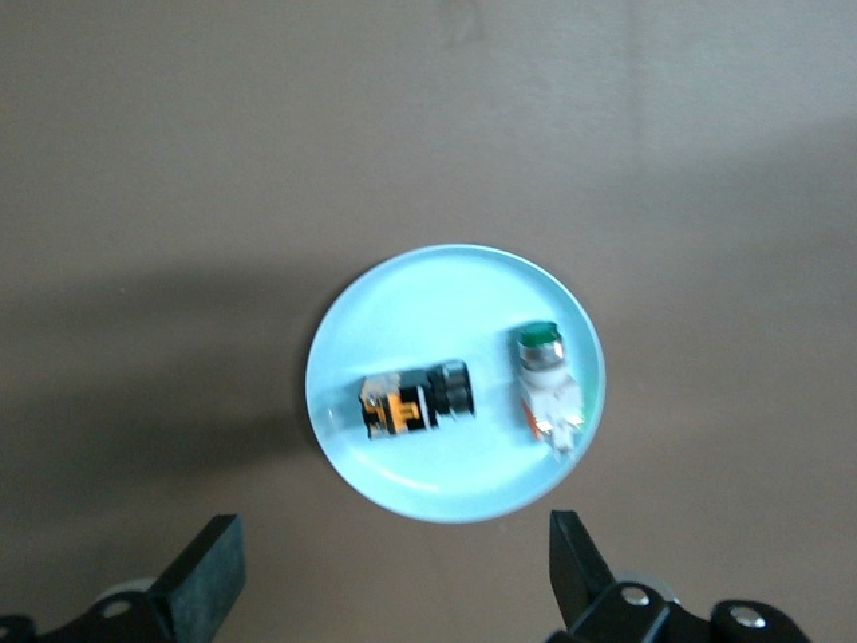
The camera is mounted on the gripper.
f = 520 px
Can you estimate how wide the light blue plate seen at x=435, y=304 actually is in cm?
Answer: approximately 18.6 cm
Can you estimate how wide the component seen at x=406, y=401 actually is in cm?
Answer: approximately 3.7 cm
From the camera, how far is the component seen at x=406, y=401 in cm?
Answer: approximately 30.3 cm
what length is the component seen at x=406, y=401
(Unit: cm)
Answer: approximately 6.5 cm
